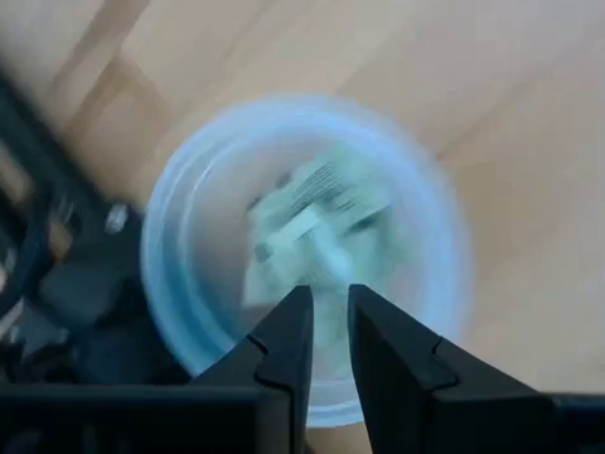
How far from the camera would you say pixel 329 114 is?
16.6 cm

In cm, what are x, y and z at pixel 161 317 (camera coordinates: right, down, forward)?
(-5.1, 3.3, 14.5)

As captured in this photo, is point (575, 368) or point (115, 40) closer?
point (575, 368)

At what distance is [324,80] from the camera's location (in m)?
0.17

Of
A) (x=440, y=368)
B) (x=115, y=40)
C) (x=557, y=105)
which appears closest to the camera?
(x=440, y=368)

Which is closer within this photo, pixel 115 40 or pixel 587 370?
pixel 587 370

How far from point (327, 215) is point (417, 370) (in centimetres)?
10.2

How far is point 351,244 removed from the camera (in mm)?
162

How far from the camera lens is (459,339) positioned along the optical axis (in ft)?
0.56

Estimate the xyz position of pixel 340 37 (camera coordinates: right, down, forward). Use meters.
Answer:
(0.015, -0.077, 0.168)

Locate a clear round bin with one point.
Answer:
(174,240)

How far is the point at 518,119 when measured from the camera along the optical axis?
0.16m

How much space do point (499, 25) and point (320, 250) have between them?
106 millimetres

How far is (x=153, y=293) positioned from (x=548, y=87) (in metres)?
0.16

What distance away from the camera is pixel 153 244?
0.14 m

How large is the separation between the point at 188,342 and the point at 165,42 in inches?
5.33

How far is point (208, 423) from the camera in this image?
0.03 metres

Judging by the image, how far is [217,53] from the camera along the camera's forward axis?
180 millimetres
